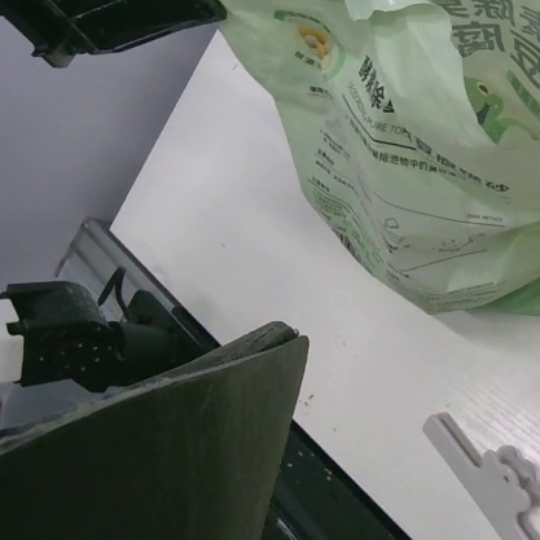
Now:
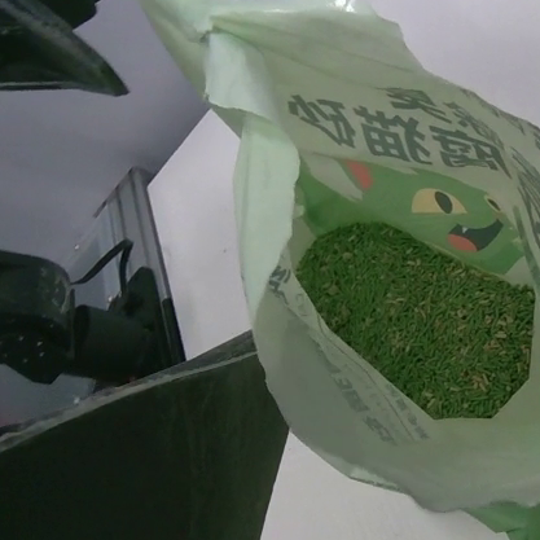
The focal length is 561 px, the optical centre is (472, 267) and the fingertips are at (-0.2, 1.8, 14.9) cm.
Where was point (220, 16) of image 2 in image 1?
out of view
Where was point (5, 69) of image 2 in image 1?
[117, 36]
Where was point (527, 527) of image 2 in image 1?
out of view
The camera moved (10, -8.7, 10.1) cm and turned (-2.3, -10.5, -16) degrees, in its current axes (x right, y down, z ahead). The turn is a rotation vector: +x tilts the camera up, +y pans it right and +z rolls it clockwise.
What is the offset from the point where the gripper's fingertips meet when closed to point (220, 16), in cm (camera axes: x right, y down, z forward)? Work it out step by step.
Same point in image 1: out of view, so can't triangulate
Depth ~ 13.6 cm
Right of the camera = (x - centre x) * depth / focal length = (220 - 472) * 13.6 / 561 = -6.1 cm
Down from the camera = (y - centre y) * depth / focal length = (16 - 267) * 13.6 / 561 = -6.1 cm
From the fingertips = (right, down, depth) - fingertips = (-6.1, -6.1, 13.6) - (-0.2, 1.8, 14.9) = (-5.9, -7.9, -1.3) cm
Is that point where the fingertips would close? no
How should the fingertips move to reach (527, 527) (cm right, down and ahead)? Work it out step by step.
Same point in image 1: out of view, so can't triangulate
Depth ~ 26.1 cm
Right of the camera = (x - centre x) * depth / focal length = (527 - 472) * 26.1 / 561 = 2.6 cm
Down from the camera = (y - centre y) * depth / focal length = (527 - 267) * 26.1 / 561 = 12.1 cm
From the fingertips = (right, down, depth) - fingertips = (2.6, 12.1, 26.1) - (-0.2, 1.8, 14.9) = (2.8, 10.3, 11.2) cm
Is that point where the fingertips would close? no
